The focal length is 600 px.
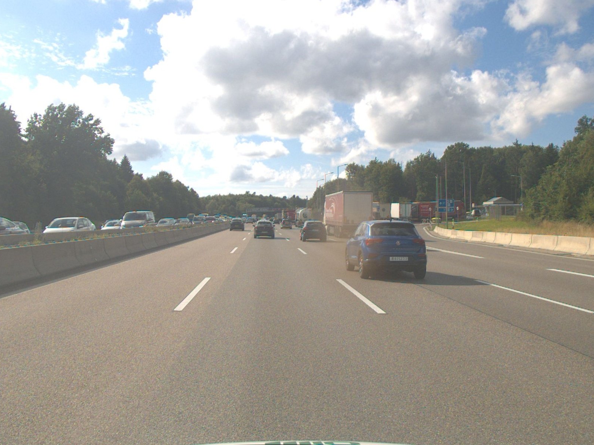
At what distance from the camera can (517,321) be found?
945 centimetres

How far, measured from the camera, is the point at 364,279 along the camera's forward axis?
1591 cm

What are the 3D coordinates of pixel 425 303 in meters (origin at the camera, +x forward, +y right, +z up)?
(11.42, 2.43, -1.47)

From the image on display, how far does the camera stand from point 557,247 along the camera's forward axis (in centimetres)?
3144

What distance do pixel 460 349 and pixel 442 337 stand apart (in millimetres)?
774

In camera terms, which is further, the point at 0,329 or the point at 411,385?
the point at 0,329

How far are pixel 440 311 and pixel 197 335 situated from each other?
453 cm

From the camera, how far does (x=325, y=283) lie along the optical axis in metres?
15.0

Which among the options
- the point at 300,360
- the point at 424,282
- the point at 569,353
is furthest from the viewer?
the point at 424,282

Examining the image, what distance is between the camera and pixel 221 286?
1388 centimetres

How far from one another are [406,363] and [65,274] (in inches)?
493

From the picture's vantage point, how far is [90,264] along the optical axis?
1948cm

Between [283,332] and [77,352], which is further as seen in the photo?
[283,332]

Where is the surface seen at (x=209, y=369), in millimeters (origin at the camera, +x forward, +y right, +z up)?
(6180, -902, -1451)

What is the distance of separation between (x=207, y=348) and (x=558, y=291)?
947 cm

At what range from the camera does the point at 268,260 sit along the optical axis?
75.3 ft

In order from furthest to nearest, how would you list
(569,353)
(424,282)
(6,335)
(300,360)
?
(424,282) > (6,335) > (569,353) > (300,360)

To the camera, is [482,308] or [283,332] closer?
[283,332]

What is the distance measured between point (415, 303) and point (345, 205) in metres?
38.3

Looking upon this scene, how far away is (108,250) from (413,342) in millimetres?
17027

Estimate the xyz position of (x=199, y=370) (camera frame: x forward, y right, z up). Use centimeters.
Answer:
(614, -101, -145)

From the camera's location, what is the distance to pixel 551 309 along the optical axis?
35.2 feet

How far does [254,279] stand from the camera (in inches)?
613
